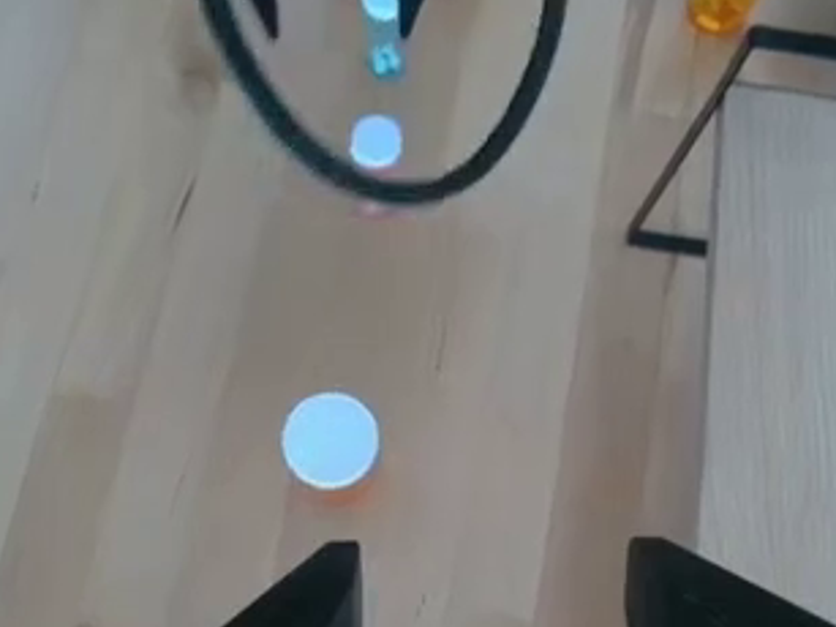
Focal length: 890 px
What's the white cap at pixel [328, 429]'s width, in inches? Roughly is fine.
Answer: Approximately 2 inches
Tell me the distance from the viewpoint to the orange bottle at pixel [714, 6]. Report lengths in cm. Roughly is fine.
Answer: Approximately 55 centimeters
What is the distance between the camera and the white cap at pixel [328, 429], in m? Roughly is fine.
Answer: Approximately 0.42 meters
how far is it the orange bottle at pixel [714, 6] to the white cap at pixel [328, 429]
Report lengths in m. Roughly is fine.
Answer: Approximately 0.37 meters
